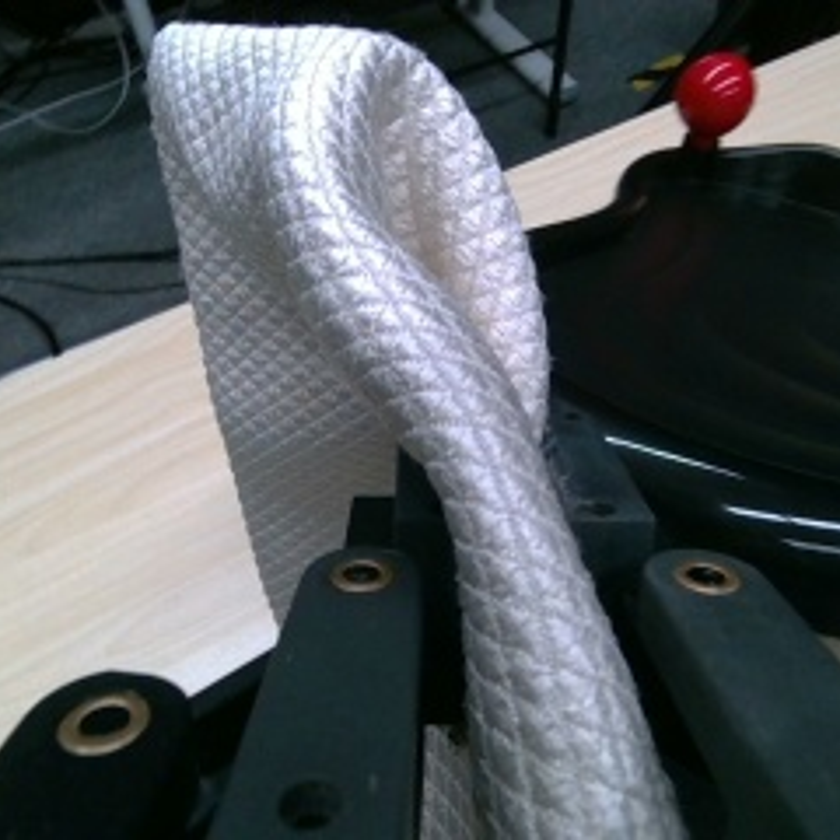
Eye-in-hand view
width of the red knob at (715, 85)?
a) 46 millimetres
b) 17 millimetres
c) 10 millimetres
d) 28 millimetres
d) 28 millimetres

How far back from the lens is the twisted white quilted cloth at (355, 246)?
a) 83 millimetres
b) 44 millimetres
a) 83 millimetres

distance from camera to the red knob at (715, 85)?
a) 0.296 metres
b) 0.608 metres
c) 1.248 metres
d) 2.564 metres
a) 0.296 metres

